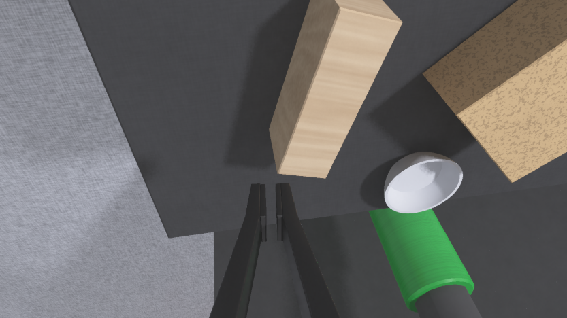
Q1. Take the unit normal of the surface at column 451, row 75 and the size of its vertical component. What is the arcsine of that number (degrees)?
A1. around 0 deg

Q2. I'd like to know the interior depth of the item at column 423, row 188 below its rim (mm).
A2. around 17 millimetres

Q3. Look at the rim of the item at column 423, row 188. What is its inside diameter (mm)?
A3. around 64 millimetres

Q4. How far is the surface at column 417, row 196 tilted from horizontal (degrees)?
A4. around 60 deg

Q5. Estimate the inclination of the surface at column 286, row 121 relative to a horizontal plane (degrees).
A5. around 90 deg

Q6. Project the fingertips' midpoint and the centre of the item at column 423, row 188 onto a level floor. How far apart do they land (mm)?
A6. around 183 millimetres

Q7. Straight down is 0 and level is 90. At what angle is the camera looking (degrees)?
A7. around 44 deg

